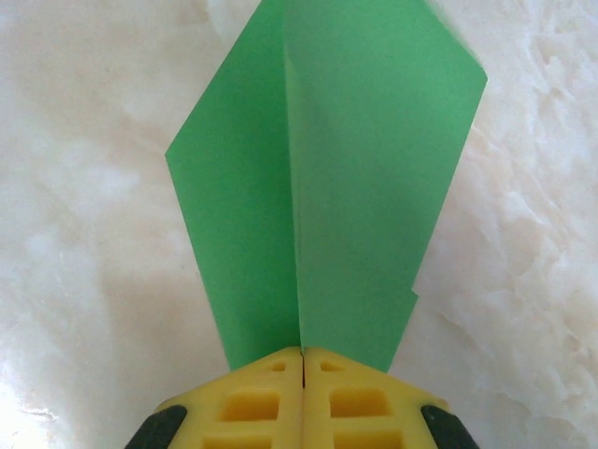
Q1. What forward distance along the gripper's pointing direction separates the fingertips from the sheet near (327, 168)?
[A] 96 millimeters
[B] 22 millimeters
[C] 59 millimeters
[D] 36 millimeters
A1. [C]

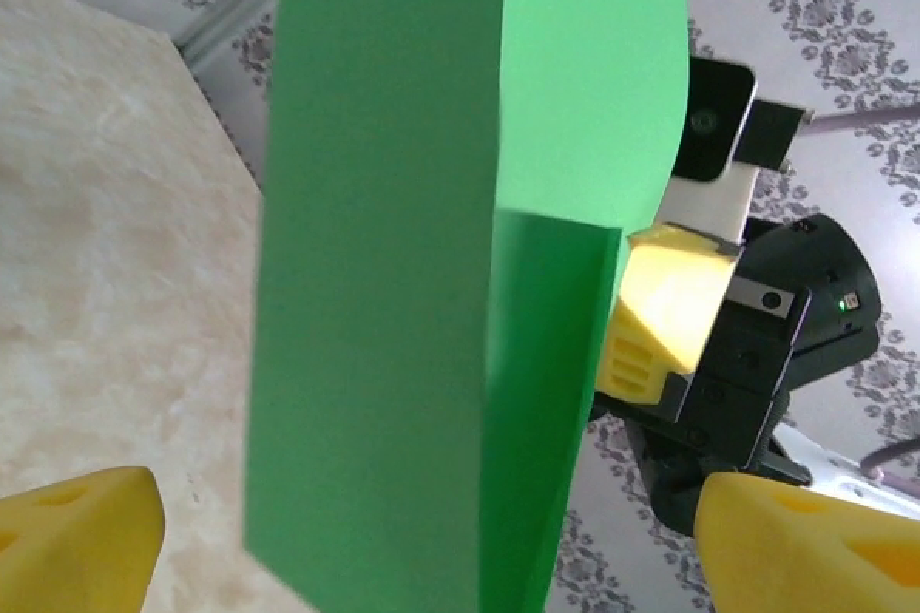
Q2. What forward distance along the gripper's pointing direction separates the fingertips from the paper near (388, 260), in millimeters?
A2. 16 millimeters

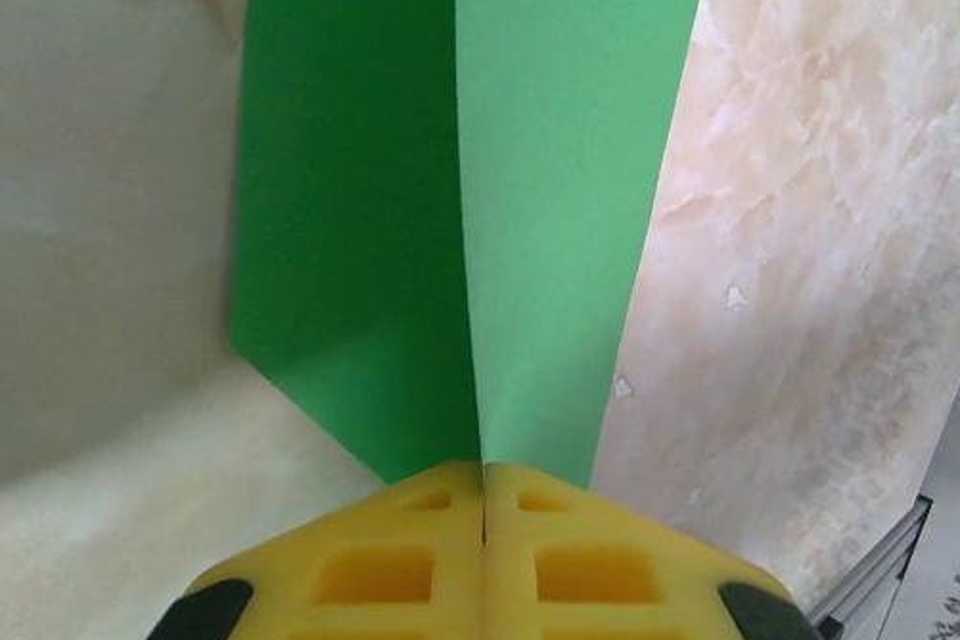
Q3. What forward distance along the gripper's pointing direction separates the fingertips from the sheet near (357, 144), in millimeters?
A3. 7 millimeters

